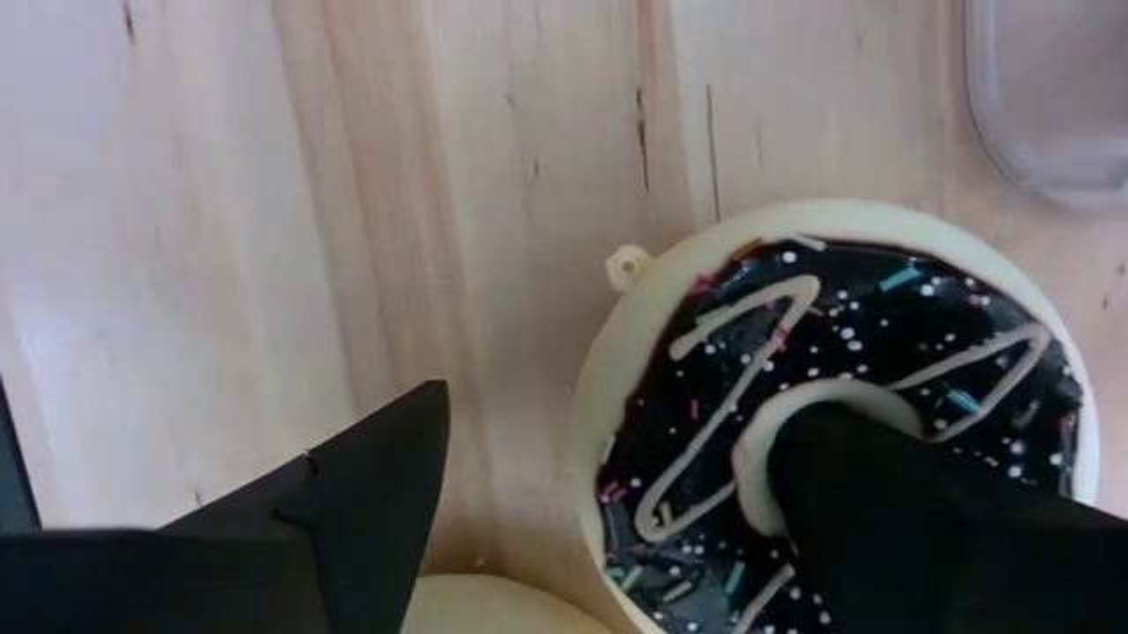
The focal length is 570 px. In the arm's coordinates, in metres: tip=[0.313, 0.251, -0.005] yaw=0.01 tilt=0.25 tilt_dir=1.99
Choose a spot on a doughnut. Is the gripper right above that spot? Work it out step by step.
Doughnut: at (795, 335)
Going straight down, the gripper lands at: (617, 408)
Error right in the image ≈ 0.025 m
Error up in the image ≈ 0.019 m
Image right, in the arm's axes = (cos(yaw), sin(yaw)) = (cos(0.01), sin(0.01)) = (1.000, 0.010)
Image up, in the arm's axes = (-sin(yaw), cos(yaw)) = (-0.010, 1.000)
Move = error right × image right + error up × image up = 0.025 × (1.000, 0.010) + 0.019 × (-0.010, 1.000) = (0.025, 0.019) m
Target = tip + move = (0.313, 0.251) + (0.025, 0.019) = (0.338, 0.270) m
Length of the move = √(0.025² + 0.019²) = 0.031 m
Lined up (within 0.02 m)? 0.031 ≥ 0.02, so no
